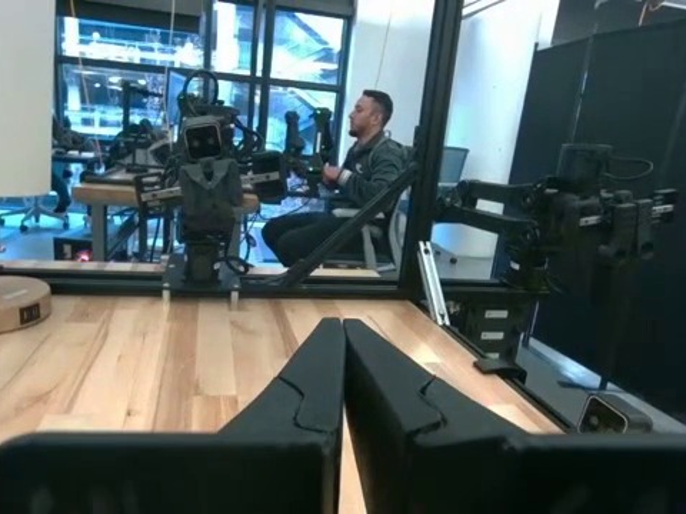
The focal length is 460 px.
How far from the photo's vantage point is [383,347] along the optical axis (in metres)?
0.09

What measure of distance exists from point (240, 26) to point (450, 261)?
282.2 centimetres

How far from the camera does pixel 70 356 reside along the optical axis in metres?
0.50

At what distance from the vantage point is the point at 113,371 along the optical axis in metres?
0.48

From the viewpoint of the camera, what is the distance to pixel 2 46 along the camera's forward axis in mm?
472

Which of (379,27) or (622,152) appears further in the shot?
(379,27)

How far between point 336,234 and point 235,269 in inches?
7.23

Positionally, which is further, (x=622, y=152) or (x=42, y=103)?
(x=622, y=152)

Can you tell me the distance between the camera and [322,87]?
4.52m

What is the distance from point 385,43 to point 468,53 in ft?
2.53

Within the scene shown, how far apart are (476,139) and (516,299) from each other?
11.586 feet

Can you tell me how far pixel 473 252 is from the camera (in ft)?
14.01

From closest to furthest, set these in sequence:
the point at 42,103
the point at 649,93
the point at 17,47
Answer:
the point at 17,47, the point at 42,103, the point at 649,93

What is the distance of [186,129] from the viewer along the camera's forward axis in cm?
56.1

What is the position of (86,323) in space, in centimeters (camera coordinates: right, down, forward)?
(-34.4, 8.9, 59.0)

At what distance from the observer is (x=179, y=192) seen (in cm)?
56.1

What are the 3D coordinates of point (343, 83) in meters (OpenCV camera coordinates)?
(-0.002, -1.687, 4.531)
